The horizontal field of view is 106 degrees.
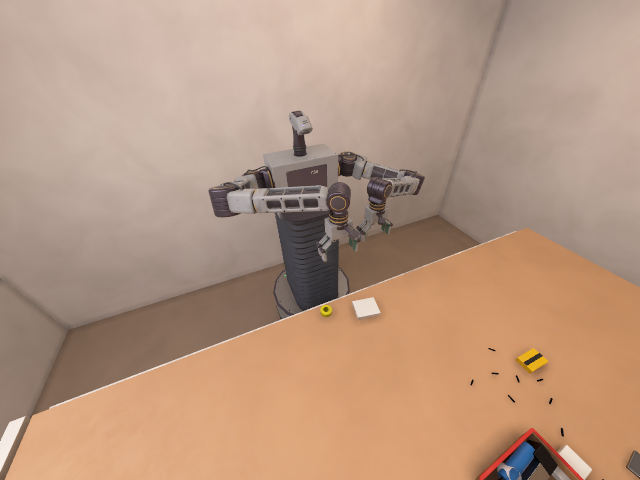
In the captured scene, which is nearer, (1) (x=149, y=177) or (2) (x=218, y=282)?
(1) (x=149, y=177)

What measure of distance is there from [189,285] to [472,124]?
118.83 inches

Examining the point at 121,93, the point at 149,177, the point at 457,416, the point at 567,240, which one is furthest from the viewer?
the point at 567,240

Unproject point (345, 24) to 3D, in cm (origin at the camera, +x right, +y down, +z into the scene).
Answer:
(15.8, -133.2, 148.6)

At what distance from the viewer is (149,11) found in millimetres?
1153

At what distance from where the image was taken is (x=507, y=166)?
6.871 feet

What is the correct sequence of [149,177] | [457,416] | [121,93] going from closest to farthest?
[457,416] < [121,93] < [149,177]

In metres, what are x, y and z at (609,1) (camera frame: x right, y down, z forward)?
(1.640, -1.351, 1.362)

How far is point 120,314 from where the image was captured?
2042mm

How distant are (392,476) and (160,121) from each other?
6.202ft

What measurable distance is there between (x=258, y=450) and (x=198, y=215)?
157.7 centimetres

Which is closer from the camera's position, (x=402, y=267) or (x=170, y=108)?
(x=170, y=108)

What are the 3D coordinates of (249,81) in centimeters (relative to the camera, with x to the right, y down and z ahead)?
(-42.9, -96.5, 146.4)

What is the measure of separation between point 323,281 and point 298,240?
16.14 inches

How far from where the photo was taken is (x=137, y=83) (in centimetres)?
128.0

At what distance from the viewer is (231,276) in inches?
89.96

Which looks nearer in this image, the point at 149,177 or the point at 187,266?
the point at 149,177

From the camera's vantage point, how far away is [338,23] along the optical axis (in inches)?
57.85

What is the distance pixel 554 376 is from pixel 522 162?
1.855m

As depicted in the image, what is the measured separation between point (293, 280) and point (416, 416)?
103.7cm

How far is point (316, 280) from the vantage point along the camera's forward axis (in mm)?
1532

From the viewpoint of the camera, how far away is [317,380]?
79.6 cm

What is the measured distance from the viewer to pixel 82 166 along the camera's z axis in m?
1.389
